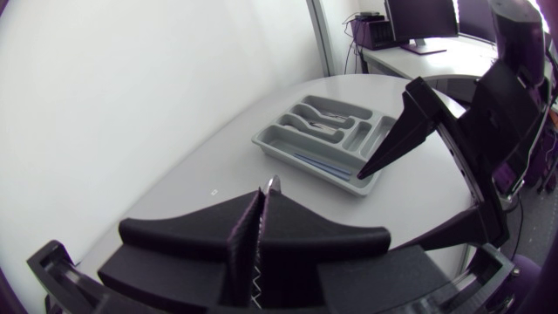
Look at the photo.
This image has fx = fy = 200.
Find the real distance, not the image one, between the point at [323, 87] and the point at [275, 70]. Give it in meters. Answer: 0.289 meters.
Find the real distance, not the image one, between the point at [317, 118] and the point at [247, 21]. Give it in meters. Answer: 0.559 meters.
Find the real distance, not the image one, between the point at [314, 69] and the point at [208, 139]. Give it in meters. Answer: 0.838 meters.
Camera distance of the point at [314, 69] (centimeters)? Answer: 122.1 centimeters.
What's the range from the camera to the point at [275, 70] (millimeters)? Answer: 979 millimeters.
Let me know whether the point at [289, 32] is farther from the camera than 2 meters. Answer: Nope.
